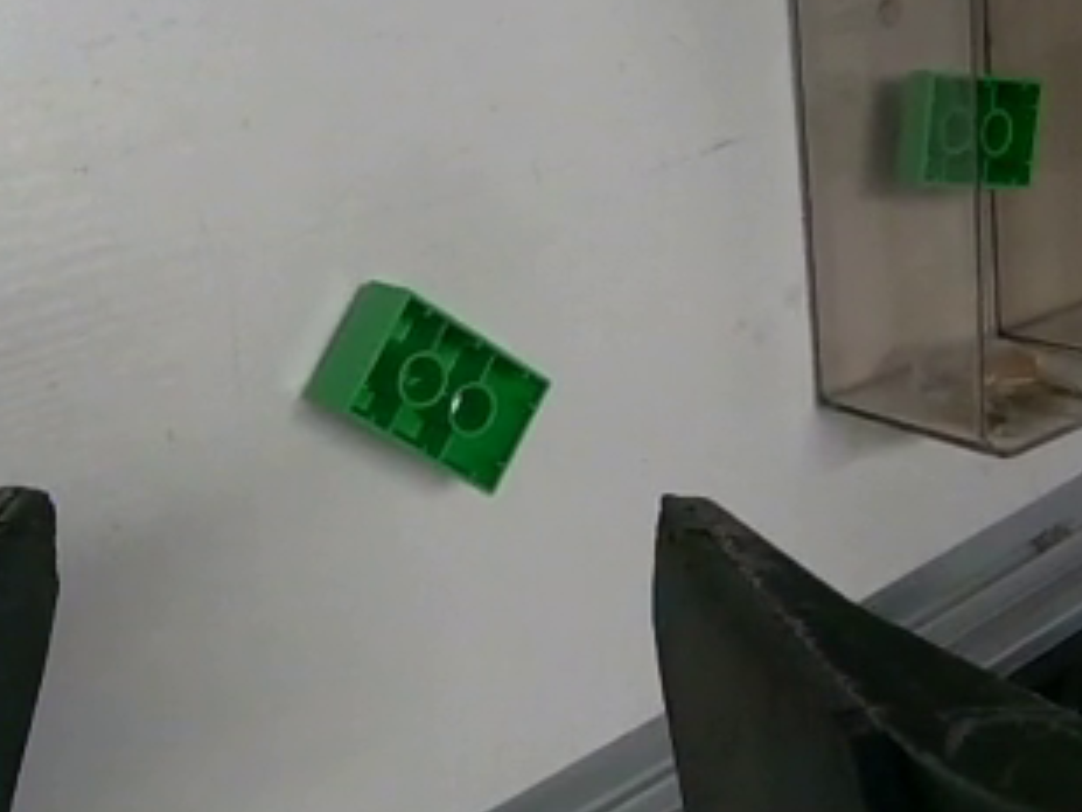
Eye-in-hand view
Width across the green lego at (404, 365), please. A rough figure will do.
3 cm
The green lego at (404, 365): how long? A rough figure will do.
5 cm
